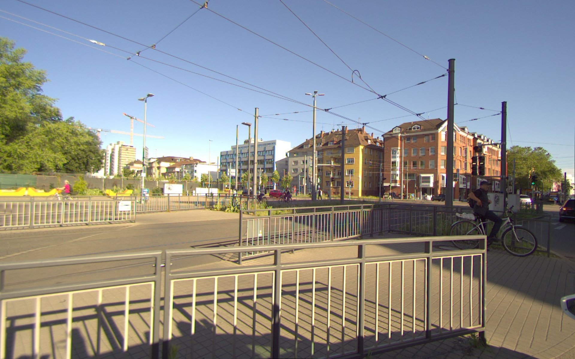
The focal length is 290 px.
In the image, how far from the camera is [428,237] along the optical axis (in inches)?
339

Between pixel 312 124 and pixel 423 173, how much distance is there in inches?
1825

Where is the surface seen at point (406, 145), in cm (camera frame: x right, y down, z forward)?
(3097, -930, 7804)

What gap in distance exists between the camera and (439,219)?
10660 millimetres

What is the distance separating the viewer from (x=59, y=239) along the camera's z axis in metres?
7.35

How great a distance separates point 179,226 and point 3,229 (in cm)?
473

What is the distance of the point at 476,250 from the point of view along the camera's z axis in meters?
7.18

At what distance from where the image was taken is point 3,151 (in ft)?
166

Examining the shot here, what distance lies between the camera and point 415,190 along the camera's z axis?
76207mm

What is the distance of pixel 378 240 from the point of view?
8.01 m

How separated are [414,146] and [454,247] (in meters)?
75.5

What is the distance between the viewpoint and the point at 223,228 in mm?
9906

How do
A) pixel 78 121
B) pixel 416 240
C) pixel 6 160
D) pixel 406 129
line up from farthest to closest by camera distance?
pixel 406 129, pixel 78 121, pixel 6 160, pixel 416 240

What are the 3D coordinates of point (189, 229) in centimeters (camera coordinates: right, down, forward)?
(-321, 149, 943)

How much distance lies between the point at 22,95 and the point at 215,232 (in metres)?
53.1

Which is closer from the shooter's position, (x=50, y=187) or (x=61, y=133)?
(x=50, y=187)

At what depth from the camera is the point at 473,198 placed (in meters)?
7.17

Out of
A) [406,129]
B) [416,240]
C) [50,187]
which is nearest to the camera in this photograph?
[416,240]

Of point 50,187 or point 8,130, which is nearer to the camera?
point 50,187

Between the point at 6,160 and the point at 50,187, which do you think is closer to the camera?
the point at 50,187

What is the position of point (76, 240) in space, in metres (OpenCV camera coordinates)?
(-5.25, 1.39, 7.25)

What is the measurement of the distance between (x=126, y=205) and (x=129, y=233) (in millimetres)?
2385

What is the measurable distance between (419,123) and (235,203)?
246 ft
